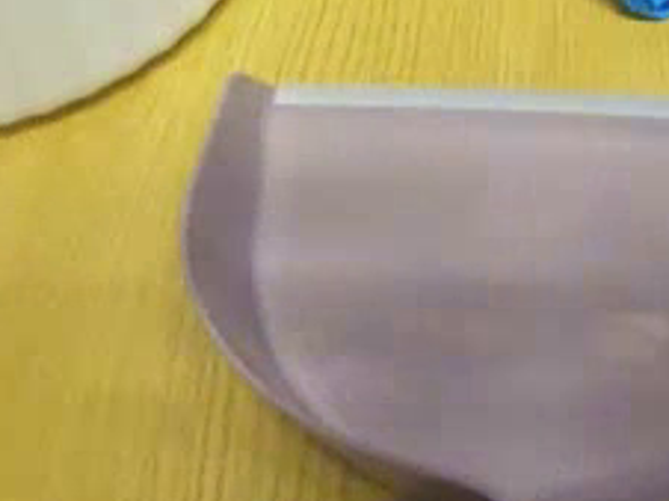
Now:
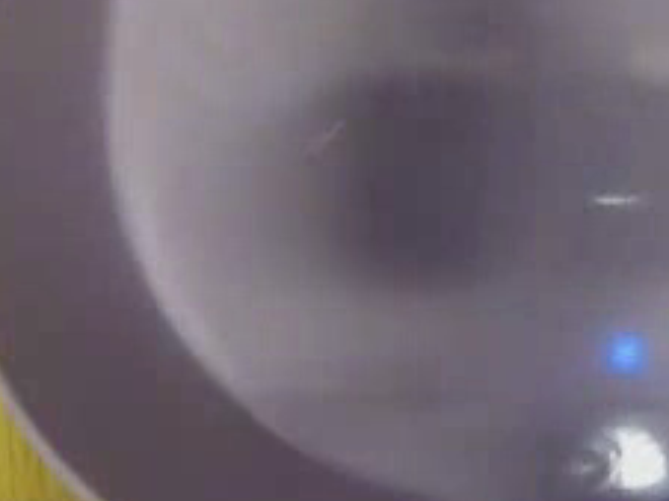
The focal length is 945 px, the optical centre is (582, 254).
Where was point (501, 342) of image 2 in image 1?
[506, 392]
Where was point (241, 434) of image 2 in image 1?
[327, 431]
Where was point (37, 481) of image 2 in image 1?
[148, 480]
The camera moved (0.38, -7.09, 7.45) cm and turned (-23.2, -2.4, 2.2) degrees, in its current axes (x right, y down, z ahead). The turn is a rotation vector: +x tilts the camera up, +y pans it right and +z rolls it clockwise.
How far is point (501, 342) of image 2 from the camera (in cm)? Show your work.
Match in image 1: (506, 392)
Lens distortion: too large to triangulate
Depth: about 15.2 cm
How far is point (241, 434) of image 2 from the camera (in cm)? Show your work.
Match in image 1: (327, 431)
Lens distortion: too large to triangulate
Depth: about 14.0 cm
